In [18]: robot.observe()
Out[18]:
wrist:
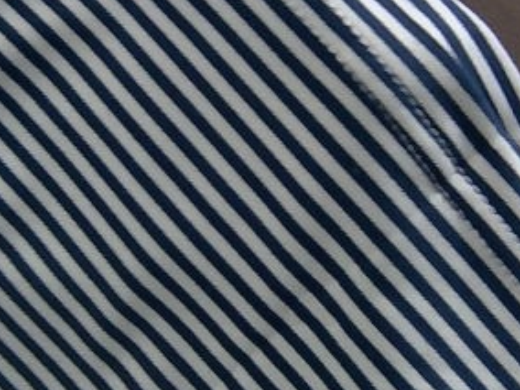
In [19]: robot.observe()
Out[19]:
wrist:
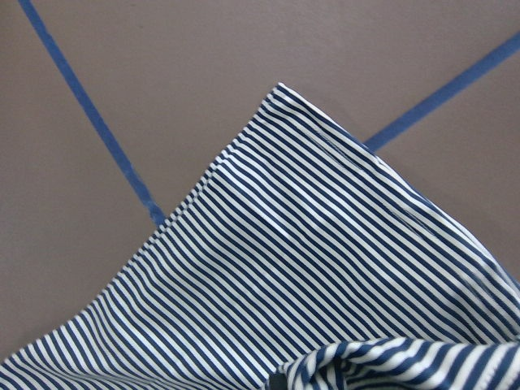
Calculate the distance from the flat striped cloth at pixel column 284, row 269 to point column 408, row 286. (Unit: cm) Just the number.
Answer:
7.7
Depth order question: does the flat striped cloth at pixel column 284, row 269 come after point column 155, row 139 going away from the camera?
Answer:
No
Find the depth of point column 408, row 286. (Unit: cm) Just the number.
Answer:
22.9
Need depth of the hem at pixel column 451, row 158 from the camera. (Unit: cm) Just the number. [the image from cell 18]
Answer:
20.3
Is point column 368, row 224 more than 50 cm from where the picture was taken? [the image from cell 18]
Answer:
No
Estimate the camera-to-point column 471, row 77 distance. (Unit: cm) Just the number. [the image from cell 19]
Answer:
24.6
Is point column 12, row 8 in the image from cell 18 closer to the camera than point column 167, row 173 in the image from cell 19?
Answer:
Yes
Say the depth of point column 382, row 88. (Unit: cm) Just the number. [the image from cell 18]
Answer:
20.3
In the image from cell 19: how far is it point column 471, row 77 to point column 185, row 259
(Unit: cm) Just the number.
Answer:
22.7
